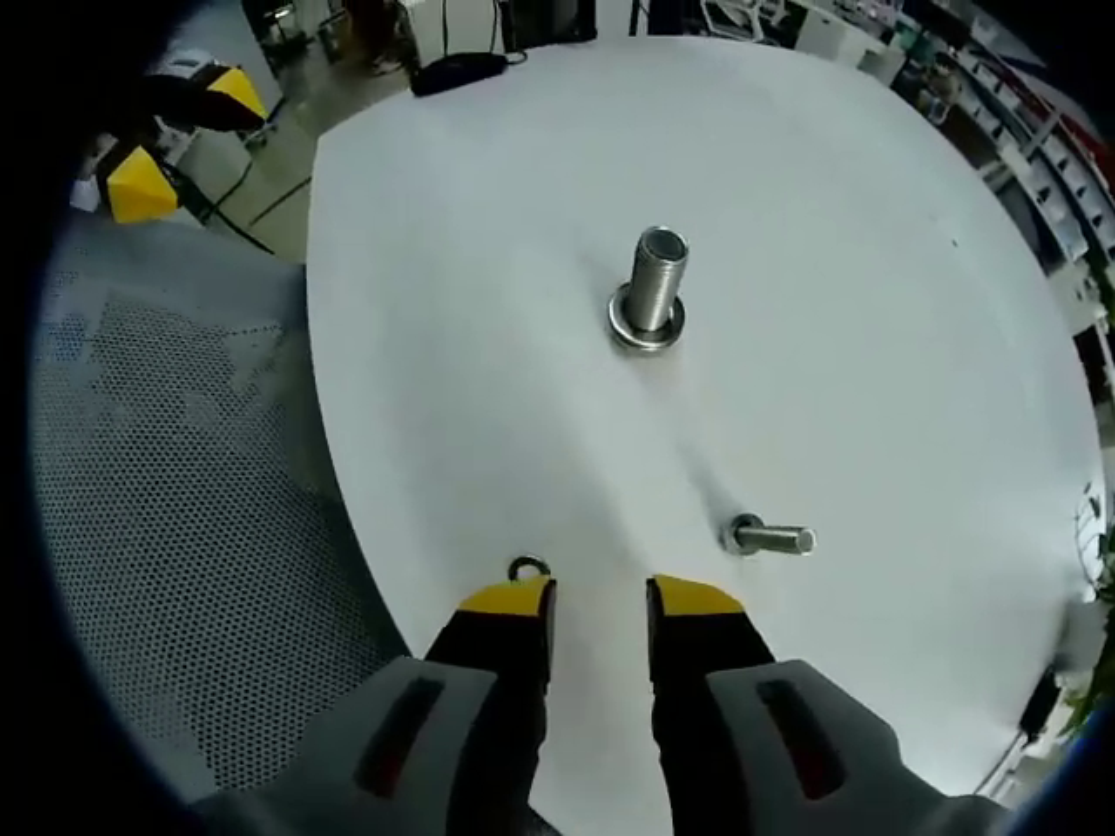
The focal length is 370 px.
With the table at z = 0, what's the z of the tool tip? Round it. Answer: 0.03 m
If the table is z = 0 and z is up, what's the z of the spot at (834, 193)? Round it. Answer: 0.00 m
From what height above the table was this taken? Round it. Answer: 0.17 m
